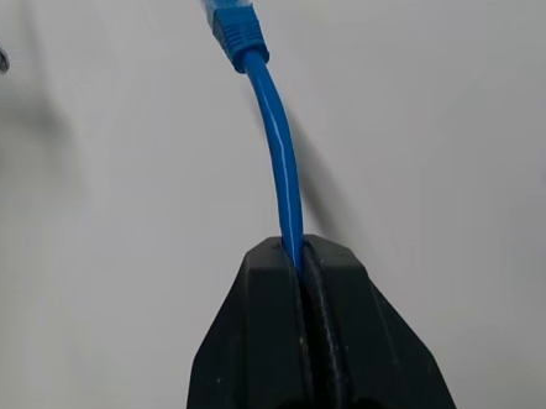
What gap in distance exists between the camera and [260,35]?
117mm

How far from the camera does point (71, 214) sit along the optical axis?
181mm

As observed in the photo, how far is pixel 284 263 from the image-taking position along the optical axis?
3.20 inches

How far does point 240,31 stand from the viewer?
4.62 inches

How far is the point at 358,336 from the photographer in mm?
66

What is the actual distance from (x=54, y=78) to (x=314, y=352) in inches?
7.91

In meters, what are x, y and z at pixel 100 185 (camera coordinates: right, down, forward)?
(-0.067, -0.007, 0.186)

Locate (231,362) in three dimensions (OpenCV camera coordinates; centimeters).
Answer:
(-0.6, 2.1, 6.5)

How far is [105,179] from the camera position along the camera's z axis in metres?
0.187

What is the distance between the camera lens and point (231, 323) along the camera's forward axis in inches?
2.79

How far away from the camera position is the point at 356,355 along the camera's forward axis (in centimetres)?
6.4

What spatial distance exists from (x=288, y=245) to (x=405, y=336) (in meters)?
0.027
